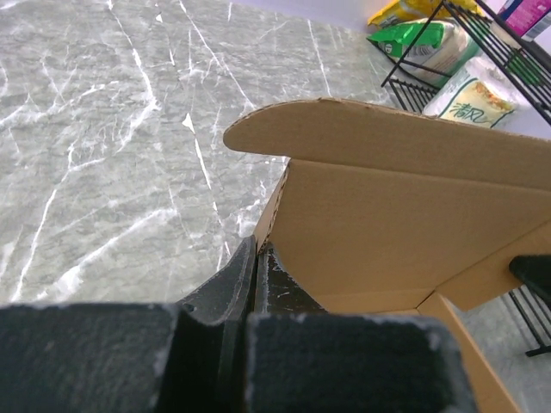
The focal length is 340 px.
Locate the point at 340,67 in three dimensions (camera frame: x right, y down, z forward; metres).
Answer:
(0.107, -0.228, 0.542)

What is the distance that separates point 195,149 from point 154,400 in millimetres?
314

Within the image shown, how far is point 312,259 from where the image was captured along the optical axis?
0.193 metres

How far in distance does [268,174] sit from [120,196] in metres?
0.141

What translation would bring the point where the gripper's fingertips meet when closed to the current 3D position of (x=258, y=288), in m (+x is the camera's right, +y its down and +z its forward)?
(0.002, 0.004, -0.057)

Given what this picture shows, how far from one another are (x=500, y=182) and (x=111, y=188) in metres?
0.266

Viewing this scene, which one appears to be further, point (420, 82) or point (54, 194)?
point (420, 82)

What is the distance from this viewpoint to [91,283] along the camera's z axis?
0.225 meters

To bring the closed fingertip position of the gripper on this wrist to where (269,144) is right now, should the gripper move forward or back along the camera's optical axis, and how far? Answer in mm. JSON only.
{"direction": "back", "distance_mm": 32}

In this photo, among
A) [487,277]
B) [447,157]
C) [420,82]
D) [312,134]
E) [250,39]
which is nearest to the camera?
[312,134]

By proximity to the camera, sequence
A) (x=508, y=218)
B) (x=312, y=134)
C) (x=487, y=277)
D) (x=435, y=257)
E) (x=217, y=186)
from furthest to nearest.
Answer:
(x=217, y=186), (x=487, y=277), (x=435, y=257), (x=508, y=218), (x=312, y=134)

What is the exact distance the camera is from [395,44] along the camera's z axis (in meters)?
0.603

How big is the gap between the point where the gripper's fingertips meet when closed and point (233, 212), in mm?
155

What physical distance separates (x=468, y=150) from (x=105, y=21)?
1.403 feet

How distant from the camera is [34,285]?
212 mm

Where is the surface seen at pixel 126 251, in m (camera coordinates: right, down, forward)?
(-0.108, 0.031, 0.246)

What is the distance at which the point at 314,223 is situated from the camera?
164mm

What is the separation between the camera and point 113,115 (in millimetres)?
315

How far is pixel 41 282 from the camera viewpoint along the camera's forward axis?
0.705 feet

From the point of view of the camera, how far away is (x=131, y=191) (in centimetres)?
27.6

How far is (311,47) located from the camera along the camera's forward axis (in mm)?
546

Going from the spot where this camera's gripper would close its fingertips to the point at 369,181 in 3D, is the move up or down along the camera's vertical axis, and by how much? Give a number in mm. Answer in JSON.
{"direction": "up", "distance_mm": 30}

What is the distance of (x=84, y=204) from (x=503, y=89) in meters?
0.493

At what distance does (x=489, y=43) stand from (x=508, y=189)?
1.117ft

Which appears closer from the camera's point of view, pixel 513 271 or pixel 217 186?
pixel 513 271

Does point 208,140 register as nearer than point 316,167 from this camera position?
No

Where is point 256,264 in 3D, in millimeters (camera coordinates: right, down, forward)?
(-6, 20, 118)
